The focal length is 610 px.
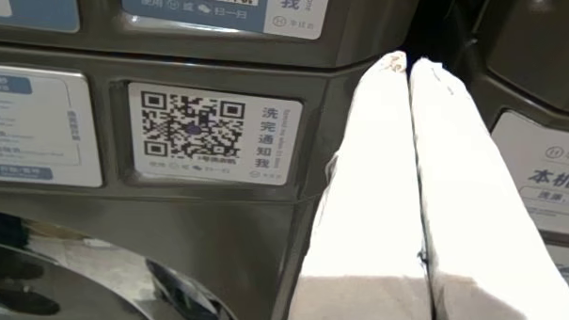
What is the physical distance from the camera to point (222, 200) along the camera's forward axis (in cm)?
44.3

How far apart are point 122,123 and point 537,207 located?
0.918 feet

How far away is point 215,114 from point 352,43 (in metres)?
0.094

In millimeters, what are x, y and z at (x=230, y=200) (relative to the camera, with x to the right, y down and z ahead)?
(-36, 27, 443)

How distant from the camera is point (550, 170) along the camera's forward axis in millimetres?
387

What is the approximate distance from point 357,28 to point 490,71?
3.68 inches

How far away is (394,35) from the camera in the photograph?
0.342 m

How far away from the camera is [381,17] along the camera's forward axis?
0.321 meters

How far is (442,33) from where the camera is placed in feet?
1.308

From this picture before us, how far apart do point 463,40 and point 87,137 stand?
237 mm

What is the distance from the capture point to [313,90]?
0.355 meters

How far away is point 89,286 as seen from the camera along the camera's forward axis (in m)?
0.571

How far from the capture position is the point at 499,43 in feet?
1.129

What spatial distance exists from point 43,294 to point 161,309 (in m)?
0.105

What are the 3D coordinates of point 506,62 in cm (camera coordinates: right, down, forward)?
(12.9, -5.7, 34.6)

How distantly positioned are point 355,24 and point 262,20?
0.159 ft

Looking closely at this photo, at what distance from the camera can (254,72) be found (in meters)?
0.343

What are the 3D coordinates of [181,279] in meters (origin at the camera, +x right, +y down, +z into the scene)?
(-0.085, 0.099, 0.543)
